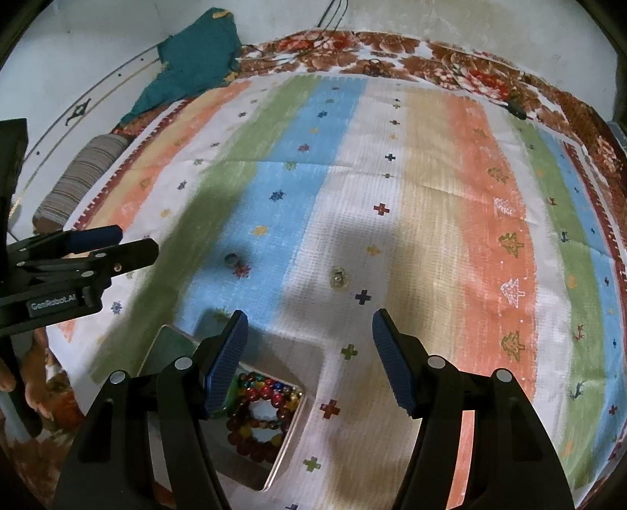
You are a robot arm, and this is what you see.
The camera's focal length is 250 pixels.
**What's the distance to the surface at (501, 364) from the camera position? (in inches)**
About 7in

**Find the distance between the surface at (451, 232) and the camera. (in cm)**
About 26cm

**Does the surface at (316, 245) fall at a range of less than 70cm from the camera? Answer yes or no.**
Yes

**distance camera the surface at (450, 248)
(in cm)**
About 26cm

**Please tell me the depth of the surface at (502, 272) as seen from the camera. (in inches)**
About 9in

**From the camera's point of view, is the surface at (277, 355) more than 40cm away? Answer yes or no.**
No

